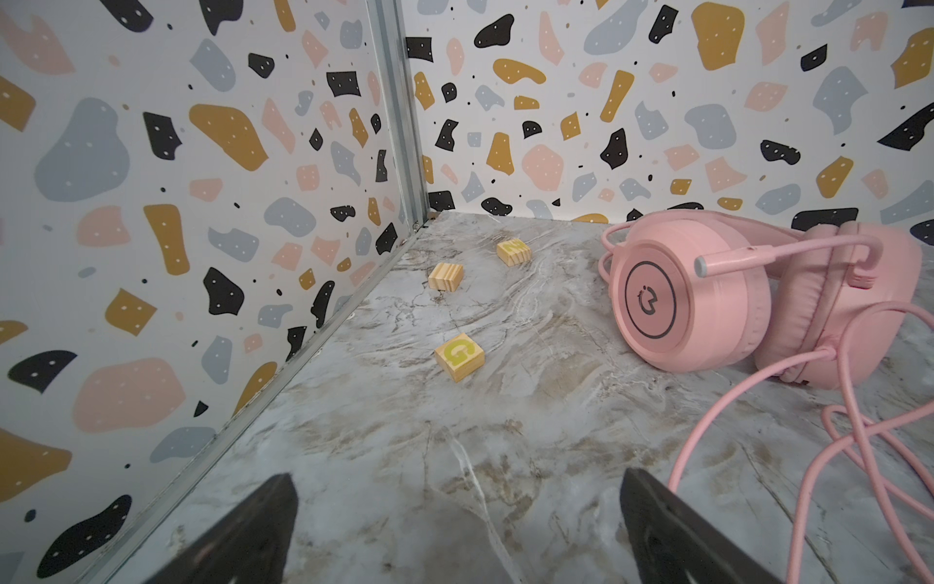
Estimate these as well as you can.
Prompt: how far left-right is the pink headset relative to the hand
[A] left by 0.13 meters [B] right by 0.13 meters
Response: B

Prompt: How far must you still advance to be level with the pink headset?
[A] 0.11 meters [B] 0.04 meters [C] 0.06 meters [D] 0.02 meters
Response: A

